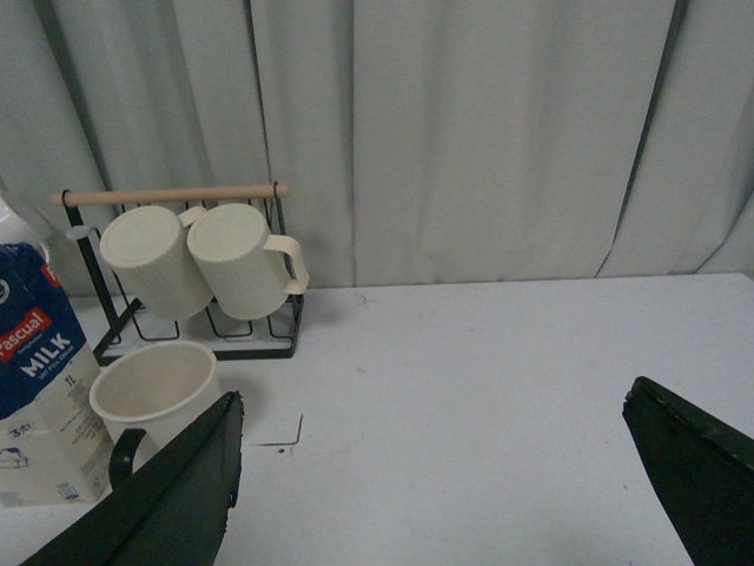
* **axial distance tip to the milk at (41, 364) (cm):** 17.3
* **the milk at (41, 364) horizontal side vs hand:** left
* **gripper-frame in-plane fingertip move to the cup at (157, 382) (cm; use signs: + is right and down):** -20.6, 21.2
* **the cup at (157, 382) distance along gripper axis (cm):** 24.2
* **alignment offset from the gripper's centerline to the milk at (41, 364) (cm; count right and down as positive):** -23.9, 13.5
